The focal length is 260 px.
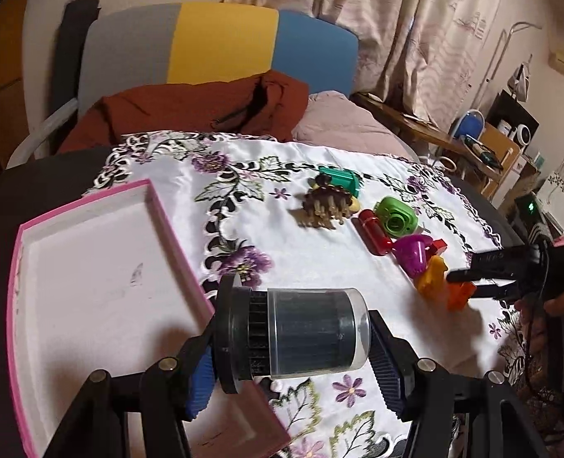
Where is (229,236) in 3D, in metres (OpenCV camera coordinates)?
(-0.057, 0.008, 0.273)

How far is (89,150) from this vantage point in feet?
1.18

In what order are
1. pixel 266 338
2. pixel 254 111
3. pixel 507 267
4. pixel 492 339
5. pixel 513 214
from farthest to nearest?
1. pixel 513 214
2. pixel 254 111
3. pixel 492 339
4. pixel 507 267
5. pixel 266 338

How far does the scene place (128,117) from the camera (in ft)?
1.82

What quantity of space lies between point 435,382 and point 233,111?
744 mm

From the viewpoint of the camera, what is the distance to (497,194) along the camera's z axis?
5.424 feet

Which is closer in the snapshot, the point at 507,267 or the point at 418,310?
the point at 507,267

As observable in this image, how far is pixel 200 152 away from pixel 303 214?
21.8 centimetres

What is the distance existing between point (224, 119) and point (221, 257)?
1.720ft

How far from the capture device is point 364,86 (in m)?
1.17

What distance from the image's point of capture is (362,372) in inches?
7.18

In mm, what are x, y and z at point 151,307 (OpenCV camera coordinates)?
(-114, 65, 192)

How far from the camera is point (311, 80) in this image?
906 mm

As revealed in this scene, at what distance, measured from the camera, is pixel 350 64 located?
91.2 cm

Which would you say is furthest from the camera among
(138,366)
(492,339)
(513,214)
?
(513,214)

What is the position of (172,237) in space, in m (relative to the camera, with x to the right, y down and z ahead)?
(-0.101, 0.007, 0.218)

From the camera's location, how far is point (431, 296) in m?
0.27

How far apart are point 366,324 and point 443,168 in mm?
1326

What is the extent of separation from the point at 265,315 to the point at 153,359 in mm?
134

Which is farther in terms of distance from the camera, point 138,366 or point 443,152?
point 443,152

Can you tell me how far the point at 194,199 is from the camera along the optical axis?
0.31 metres

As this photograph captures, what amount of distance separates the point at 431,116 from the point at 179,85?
141.1cm

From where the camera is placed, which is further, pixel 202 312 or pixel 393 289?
pixel 393 289
